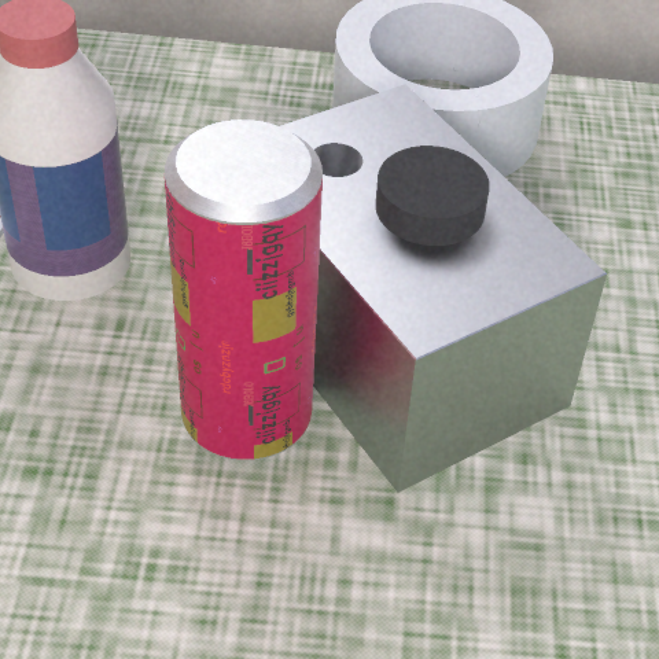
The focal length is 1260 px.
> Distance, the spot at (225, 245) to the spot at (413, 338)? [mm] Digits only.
77
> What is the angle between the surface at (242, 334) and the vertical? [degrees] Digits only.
0
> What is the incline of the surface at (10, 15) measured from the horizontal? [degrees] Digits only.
0
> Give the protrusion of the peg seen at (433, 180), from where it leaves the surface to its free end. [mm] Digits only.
14
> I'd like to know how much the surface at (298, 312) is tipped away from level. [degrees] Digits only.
90
